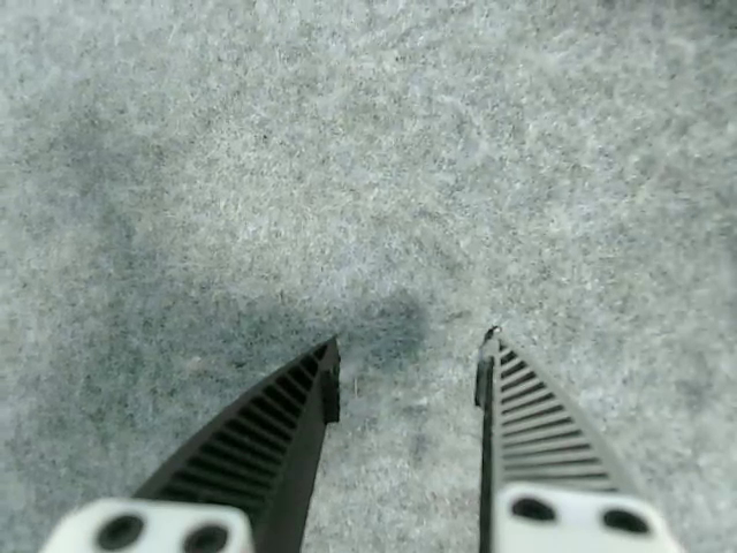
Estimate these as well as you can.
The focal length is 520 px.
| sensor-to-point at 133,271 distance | 171 millimeters |
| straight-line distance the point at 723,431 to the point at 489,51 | 120 millimeters |
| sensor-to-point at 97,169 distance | 176 millimeters |
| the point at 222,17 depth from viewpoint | 171 millimeters |
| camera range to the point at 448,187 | 152 millimeters |
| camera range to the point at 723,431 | 133 millimeters |
